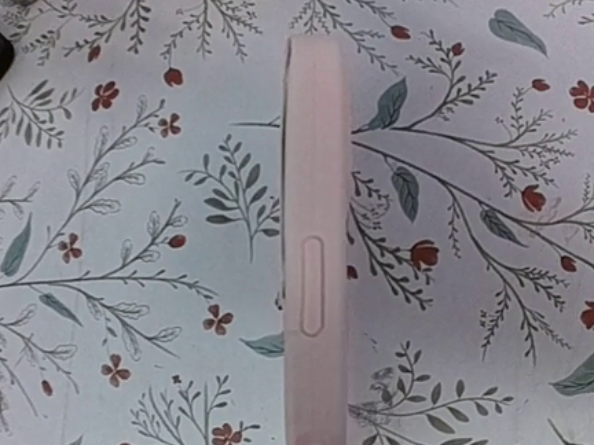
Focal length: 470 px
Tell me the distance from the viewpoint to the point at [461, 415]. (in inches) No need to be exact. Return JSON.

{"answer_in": 7}

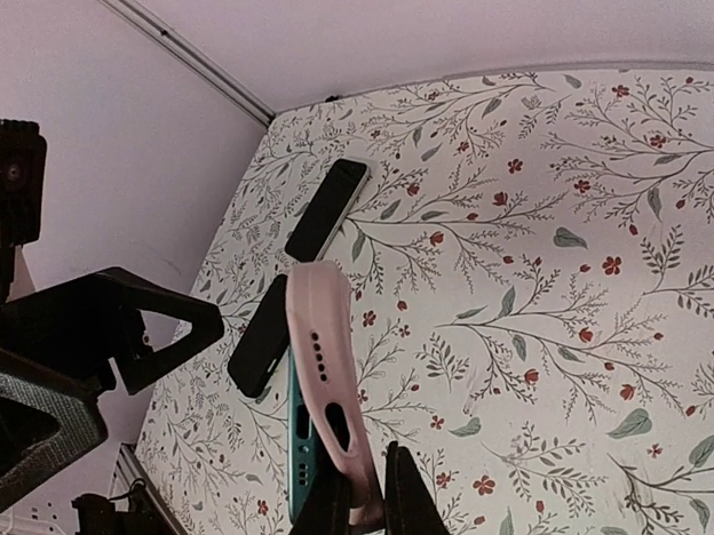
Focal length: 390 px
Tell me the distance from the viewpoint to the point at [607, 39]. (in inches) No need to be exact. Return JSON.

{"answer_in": 12}

